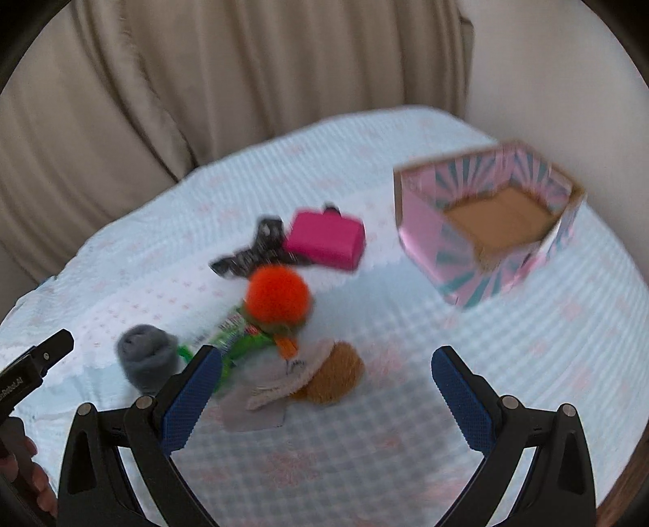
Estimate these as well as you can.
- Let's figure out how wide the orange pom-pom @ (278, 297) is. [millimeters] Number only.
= 67
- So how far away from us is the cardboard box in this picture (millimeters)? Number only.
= 318
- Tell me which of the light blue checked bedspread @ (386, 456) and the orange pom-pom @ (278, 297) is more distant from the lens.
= orange pom-pom
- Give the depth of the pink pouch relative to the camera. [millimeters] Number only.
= 300
